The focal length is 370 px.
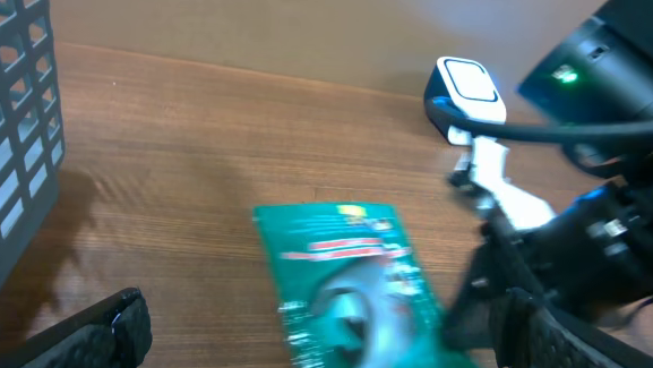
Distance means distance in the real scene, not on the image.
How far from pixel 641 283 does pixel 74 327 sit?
0.747ft

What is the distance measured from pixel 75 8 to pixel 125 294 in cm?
59.2

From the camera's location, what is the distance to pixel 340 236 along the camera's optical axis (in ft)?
1.02

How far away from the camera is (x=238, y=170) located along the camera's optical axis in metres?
0.39

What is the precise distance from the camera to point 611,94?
0.548ft

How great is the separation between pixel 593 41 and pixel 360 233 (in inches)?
8.23

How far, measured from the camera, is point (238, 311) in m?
0.26

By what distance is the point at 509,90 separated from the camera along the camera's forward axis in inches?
25.96

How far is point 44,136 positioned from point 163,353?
0.606ft

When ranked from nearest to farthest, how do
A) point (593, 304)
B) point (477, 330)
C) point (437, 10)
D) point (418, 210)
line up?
point (593, 304), point (477, 330), point (418, 210), point (437, 10)

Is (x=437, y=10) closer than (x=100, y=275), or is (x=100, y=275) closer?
(x=100, y=275)

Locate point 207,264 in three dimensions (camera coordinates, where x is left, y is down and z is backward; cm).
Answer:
(9.3, 6.3, -28.9)

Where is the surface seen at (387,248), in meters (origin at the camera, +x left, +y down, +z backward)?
(-0.052, 0.055, -0.314)

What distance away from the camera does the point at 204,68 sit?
0.56 metres

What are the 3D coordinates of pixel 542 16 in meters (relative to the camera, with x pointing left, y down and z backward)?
(-0.348, -0.269, -0.581)

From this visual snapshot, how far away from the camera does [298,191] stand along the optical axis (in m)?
0.38

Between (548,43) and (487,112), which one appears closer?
(487,112)

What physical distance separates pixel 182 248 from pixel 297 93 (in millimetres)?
331

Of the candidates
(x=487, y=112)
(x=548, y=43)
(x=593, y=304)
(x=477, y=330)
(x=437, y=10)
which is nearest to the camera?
(x=593, y=304)

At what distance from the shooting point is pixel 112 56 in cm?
52.8

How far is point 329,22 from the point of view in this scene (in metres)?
0.56

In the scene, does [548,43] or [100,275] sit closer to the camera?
[100,275]

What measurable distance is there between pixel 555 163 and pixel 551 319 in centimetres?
57.1
